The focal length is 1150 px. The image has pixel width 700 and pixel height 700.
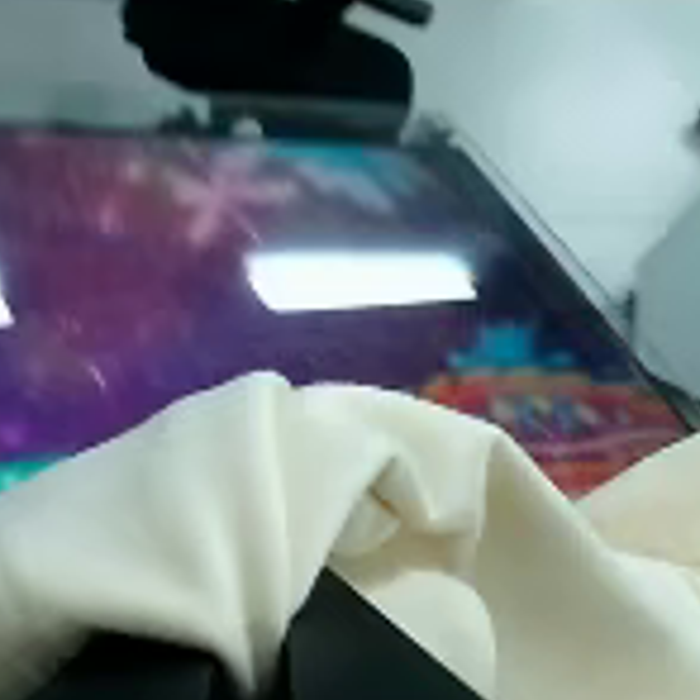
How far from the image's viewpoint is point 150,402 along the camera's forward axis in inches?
37.34

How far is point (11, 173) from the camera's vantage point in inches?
42.24

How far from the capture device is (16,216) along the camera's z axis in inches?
40.77

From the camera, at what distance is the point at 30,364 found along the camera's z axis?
0.92 meters

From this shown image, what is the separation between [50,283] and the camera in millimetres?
994

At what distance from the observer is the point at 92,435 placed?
89.5 cm

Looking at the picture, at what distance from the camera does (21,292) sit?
970 millimetres

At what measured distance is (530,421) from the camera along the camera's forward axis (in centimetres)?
117.1
